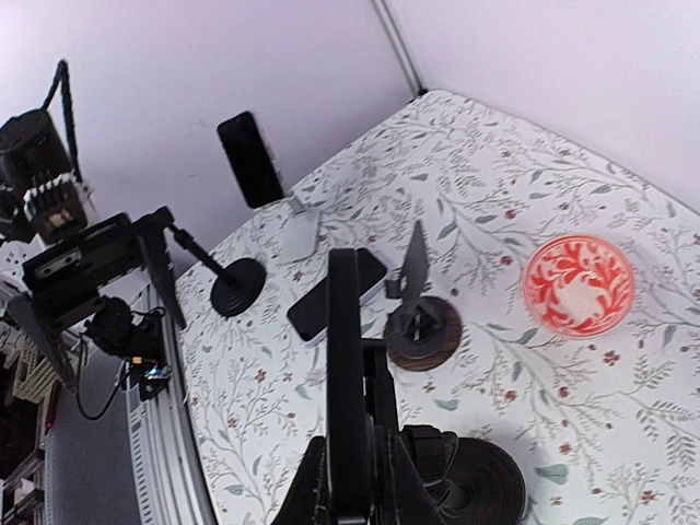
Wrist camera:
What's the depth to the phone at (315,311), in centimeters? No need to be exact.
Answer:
49 cm
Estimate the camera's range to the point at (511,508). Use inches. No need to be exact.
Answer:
9 in
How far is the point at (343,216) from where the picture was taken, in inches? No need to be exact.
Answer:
24 in
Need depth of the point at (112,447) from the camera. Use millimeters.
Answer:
518 mm
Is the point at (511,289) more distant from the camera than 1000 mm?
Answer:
Nope
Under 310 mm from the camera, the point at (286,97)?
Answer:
Nope
